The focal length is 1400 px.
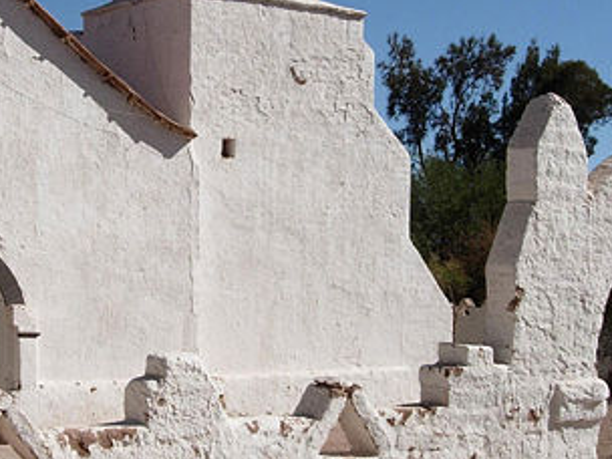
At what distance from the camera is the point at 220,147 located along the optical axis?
16549 millimetres

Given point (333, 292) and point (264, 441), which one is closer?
point (264, 441)

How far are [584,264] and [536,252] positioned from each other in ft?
1.73

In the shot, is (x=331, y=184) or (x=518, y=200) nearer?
(x=518, y=200)

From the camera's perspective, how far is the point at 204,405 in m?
7.34

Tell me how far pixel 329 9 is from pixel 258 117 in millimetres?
1756

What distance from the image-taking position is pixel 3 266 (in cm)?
1466

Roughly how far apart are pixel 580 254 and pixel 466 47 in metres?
37.4

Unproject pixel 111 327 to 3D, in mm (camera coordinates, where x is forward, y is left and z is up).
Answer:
(15291, 2128, -1073)

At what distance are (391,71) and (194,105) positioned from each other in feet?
101

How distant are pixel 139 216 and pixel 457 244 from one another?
19.8 m

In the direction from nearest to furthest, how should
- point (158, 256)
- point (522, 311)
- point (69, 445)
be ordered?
point (69, 445) → point (522, 311) → point (158, 256)

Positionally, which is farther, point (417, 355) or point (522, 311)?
point (417, 355)

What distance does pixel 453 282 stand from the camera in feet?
101

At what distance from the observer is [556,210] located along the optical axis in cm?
924

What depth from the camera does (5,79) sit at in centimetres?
1480

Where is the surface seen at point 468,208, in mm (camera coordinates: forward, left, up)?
(35392, -4010, 535)

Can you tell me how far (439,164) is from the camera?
37.9 m

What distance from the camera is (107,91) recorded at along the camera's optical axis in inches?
609

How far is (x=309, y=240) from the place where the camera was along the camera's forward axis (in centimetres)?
1717

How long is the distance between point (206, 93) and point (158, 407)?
9.60 metres

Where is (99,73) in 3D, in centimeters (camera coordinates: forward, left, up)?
(1537, 228, 173)

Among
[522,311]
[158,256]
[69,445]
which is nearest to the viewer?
[69,445]
